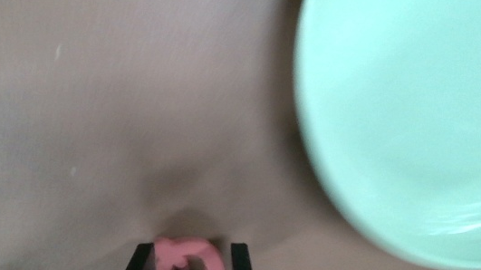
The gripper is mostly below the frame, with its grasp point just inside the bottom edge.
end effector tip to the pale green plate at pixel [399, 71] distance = 5.2 in
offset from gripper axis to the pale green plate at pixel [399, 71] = right 3.8 in and up 3.5 in
